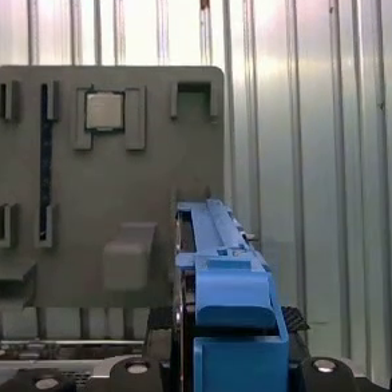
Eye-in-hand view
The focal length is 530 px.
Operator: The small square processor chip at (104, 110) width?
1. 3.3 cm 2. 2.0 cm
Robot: 1.
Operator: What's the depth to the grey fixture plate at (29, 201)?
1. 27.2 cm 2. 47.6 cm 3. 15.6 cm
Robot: 2.
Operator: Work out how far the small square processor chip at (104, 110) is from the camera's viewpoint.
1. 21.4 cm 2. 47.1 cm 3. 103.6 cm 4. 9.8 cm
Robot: 2.
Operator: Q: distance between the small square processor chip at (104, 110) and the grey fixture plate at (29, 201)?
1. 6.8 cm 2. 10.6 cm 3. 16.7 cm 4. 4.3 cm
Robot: 2.
